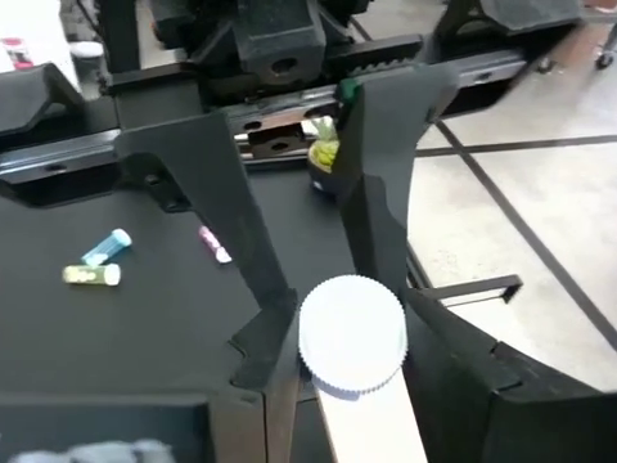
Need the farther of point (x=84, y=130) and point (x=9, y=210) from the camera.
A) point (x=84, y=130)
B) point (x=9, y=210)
B
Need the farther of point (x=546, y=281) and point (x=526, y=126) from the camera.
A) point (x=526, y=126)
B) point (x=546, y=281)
A
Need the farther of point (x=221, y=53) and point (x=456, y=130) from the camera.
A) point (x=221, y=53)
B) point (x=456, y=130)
B
